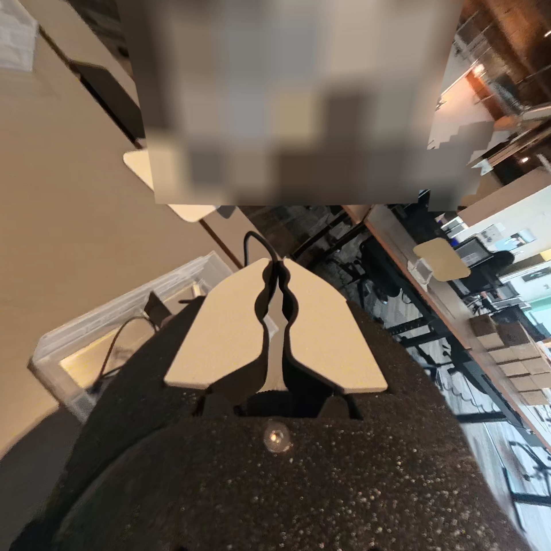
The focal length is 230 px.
**How far from the camera would you say the surface at [0, 28] is (mm)? Format: JSON**
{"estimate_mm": 431}

**the surface at [358, 230] or the surface at [92, 503] nearer to camera
Format: JSON**
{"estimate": "surface at [92, 503]"}

**distance camera the surface at [415, 214]
(Unit: mm) Format: JSON**
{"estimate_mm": 2170}

**The surface at [112, 116] nearer to the lens than the surface at [345, 343]? Format: JSON**
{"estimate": false}

**Is the camera more than 2000 millimeters away from the surface at [536, 225]? Format: JSON**
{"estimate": true}

**How far is it from the surface at [0, 28] over to the surface at [112, 116] (mm)? Format: JSON**
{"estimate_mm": 206}

